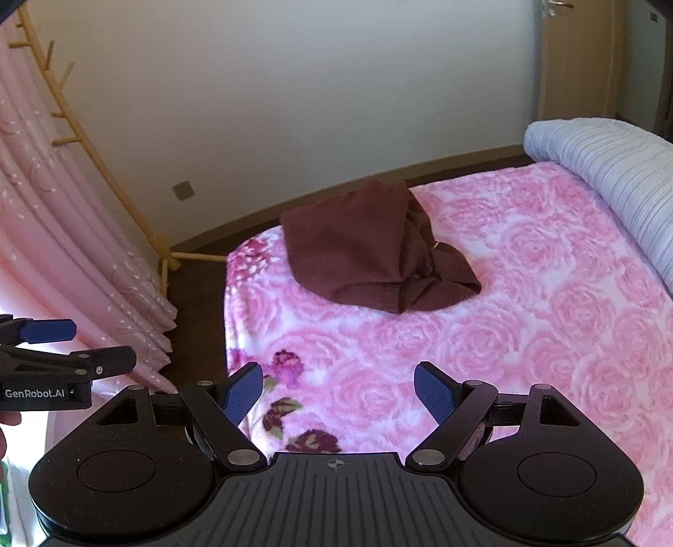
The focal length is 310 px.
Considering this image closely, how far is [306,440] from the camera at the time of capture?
0.347 meters

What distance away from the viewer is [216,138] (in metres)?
1.045

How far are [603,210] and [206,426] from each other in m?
0.746

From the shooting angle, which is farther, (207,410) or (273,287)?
(273,287)

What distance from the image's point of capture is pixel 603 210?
18.59 inches

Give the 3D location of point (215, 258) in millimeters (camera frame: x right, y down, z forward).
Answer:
(-528, -144, 1265)

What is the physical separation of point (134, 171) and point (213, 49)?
1.924 feet

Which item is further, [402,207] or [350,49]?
[350,49]

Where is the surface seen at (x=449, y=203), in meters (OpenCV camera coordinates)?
(0.205, -0.167, 0.546)

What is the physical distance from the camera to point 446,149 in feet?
4.276

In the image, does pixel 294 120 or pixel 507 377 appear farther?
pixel 294 120

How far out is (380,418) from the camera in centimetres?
35.1

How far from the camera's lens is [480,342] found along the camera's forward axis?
0.389 metres

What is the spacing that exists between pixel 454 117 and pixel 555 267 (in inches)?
41.96

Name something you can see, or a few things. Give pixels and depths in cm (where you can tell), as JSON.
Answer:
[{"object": "rolled white striped quilt", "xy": [610, 177]}, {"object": "wooden coat rack", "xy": [115, 187], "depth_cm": 82.2}, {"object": "bed", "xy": [547, 320], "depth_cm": 38.7}, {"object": "plain white wall", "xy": [295, 84], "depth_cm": 96.9}]

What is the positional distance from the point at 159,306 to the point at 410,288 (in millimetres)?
942

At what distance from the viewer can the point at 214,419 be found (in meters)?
0.071

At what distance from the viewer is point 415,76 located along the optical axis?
1020 mm
